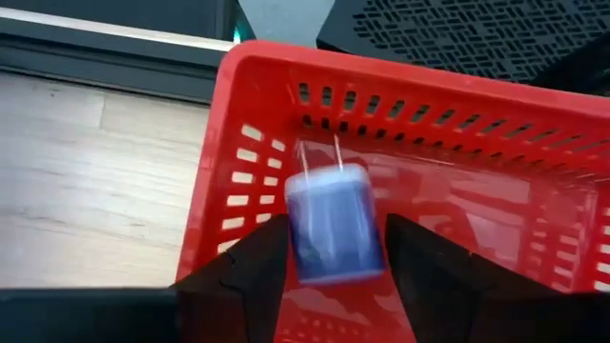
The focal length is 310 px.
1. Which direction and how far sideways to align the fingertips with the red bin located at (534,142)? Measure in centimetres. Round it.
I'd say 6 cm to the right.
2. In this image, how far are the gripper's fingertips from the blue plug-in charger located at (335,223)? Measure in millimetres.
13 mm away.
